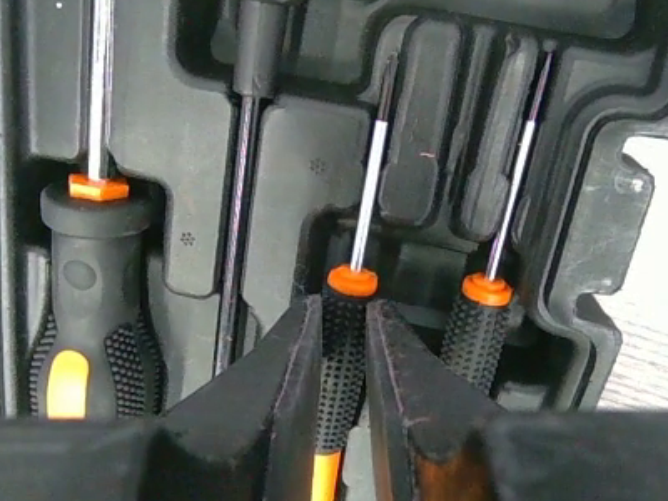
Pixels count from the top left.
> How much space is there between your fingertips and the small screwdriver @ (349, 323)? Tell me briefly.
My estimate: 0.4 centimetres.
